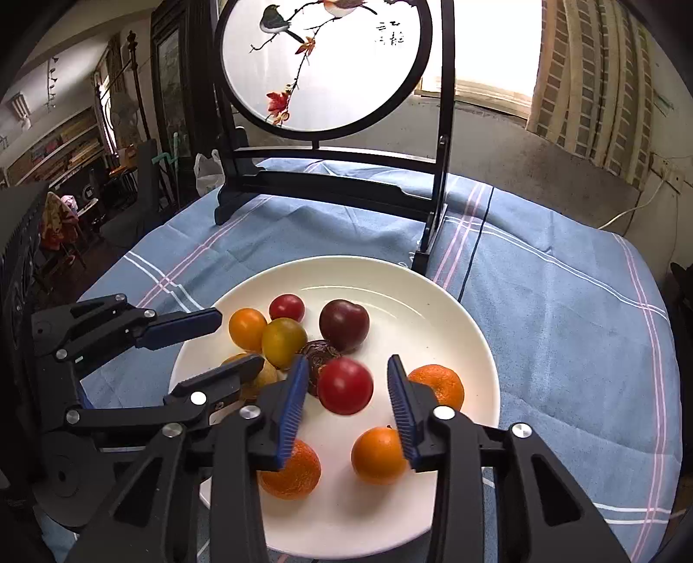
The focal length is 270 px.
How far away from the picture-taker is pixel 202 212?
0.431 metres

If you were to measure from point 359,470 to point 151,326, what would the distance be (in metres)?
0.148

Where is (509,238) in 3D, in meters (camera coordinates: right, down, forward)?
(0.237, -0.082, 0.335)

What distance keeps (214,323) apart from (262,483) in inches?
4.24

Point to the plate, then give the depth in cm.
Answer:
(433, 318), 22.7 cm

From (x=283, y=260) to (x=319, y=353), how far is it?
172 mm

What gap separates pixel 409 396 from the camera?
0.285ft

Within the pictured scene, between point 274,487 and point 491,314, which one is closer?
point 274,487

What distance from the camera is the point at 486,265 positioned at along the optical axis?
0.301m

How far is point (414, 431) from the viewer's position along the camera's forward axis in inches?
2.74

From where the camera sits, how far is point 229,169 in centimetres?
38.8

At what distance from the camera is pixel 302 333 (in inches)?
8.04

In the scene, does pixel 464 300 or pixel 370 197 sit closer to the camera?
pixel 464 300

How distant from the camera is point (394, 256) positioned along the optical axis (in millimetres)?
322

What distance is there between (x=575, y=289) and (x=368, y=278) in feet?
0.934

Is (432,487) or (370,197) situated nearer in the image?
(432,487)

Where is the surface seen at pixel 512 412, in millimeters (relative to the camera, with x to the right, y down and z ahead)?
(137, 98, 177)

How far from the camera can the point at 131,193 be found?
2.302m

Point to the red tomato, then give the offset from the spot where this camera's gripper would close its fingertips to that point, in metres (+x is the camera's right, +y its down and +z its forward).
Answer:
(345,386), offset (-0.002, 0.001, -0.025)
